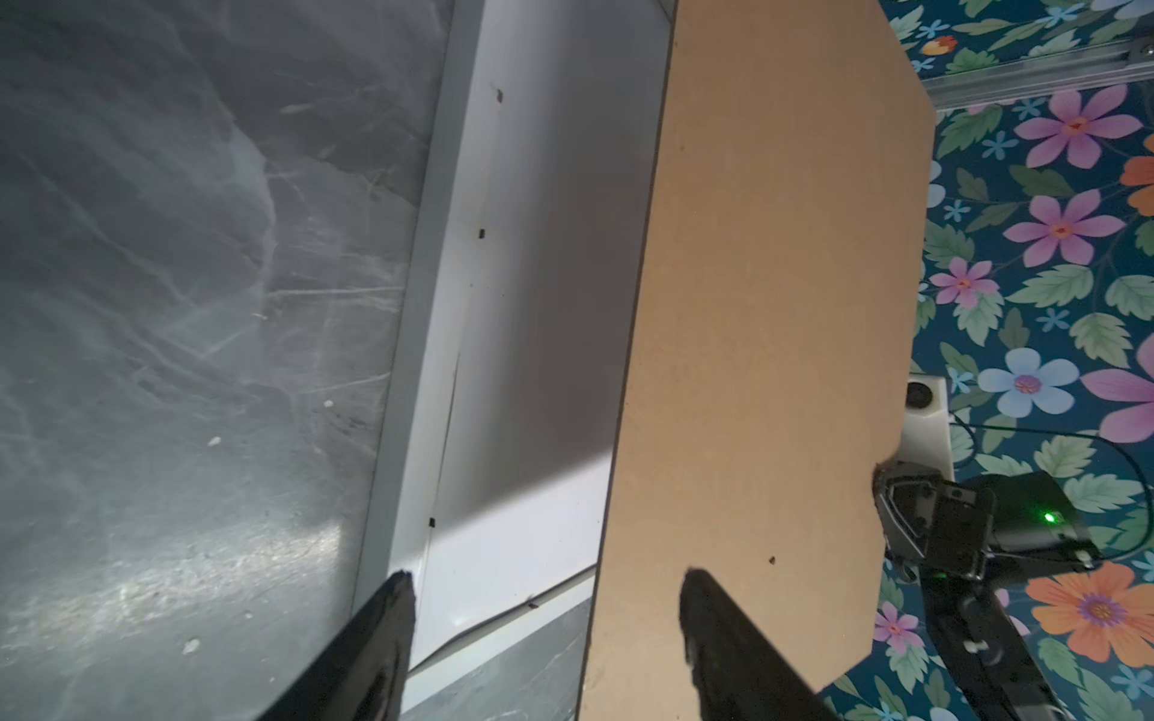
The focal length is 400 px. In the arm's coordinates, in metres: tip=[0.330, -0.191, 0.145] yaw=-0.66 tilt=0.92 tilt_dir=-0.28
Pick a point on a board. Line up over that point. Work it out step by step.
Board: pixel (750, 312)
Going straight down, the gripper lands at: (319, 457)
Gap right in the picture: about 0.136 m
Gap up in the picture: about 0.058 m
Picture right, in the arm's axes = (cos(yaw), sin(yaw)) = (cos(-0.66), sin(-0.66)) = (0.790, -0.613)
Picture up, in the arm's axes = (-sin(yaw), cos(yaw)) = (0.613, 0.790)
Move = gap right * picture right + gap up * picture up = 0.136 * (0.790, -0.613) + 0.058 * (0.613, 0.790) = (0.143, -0.038) m
Target = tip + move = (0.330, -0.191) + (0.143, -0.038) = (0.473, -0.229) m
Distance to move = sqrt(0.143^2 + (-0.038)^2) = 0.148 m
Lined up before moving (within 0.02 m)? 0.148 >= 0.02, so no
